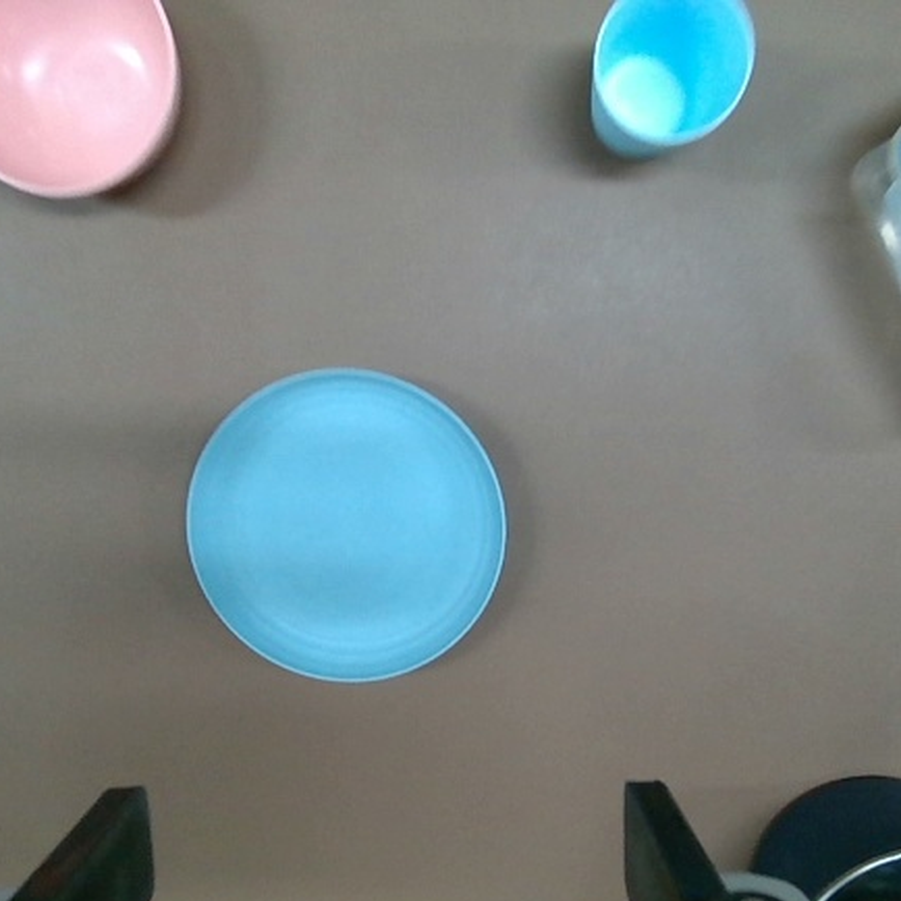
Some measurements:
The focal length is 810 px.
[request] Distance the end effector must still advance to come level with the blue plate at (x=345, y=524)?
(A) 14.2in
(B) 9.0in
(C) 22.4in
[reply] (A) 14.2in
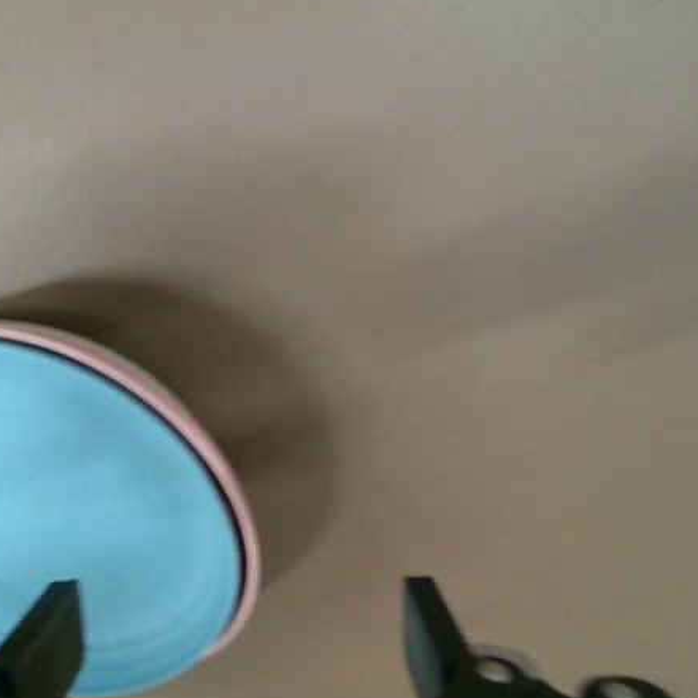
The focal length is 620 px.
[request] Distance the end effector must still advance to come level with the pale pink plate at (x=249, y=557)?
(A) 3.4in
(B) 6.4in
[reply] (A) 3.4in
